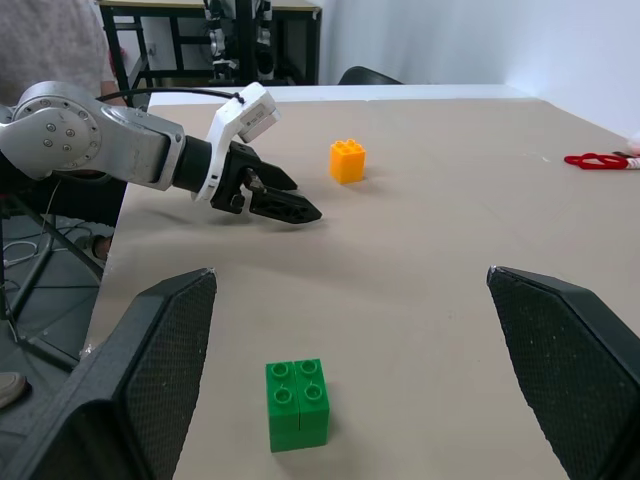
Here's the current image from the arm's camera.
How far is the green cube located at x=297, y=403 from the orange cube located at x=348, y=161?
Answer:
~31.5 centimetres
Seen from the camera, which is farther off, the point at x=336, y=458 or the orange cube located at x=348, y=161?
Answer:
The orange cube located at x=348, y=161 is further away.
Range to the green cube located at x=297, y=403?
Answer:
The camera is 19.4 centimetres from the green cube located at x=297, y=403.
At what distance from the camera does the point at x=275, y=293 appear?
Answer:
Approximately 30.9 centimetres.
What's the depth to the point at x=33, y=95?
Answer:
The camera is 27.6 centimetres from the point at x=33, y=95.
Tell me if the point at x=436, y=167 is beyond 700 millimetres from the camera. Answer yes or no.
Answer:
No.
